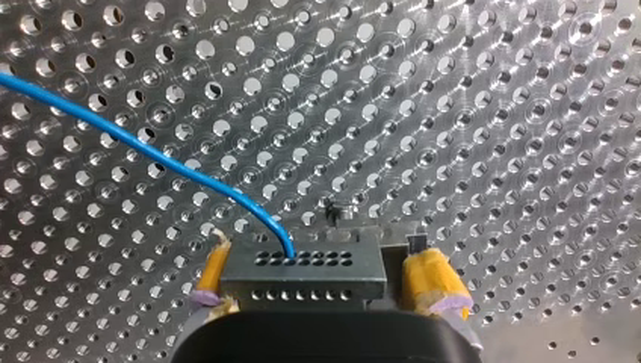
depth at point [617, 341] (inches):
12
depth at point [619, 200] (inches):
11
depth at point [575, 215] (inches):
11
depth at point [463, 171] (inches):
10
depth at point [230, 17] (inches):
9
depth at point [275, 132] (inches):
10
